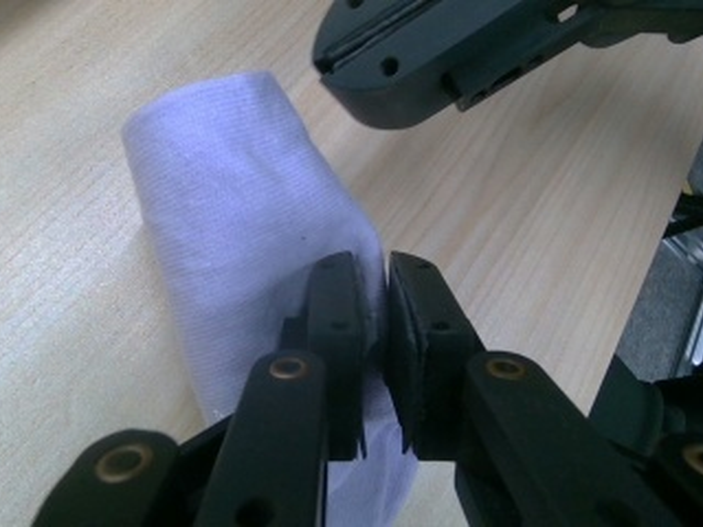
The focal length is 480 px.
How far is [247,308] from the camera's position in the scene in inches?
3.11

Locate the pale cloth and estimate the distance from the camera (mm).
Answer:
(244, 231), 74 mm

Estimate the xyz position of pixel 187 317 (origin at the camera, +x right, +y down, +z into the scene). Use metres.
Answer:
(-0.027, 0.009, 0.078)

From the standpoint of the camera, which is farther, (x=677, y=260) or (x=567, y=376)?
(x=677, y=260)

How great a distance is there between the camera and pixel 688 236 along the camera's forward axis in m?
1.215

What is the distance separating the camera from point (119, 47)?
0.122 metres

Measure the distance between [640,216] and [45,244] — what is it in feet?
0.659

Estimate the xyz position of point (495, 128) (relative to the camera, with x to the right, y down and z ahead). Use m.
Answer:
(0.050, -0.047, 0.170)

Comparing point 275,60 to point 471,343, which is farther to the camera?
point 275,60

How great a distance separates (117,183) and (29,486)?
0.071 m

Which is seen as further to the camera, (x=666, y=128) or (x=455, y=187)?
(x=666, y=128)

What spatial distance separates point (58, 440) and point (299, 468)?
7.8 centimetres

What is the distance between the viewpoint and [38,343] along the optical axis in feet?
0.337

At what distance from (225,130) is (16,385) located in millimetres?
77

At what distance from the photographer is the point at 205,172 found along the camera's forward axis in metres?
0.069

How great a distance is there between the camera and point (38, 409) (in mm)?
100

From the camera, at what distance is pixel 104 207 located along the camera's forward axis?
11.4 centimetres

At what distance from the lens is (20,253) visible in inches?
4.11
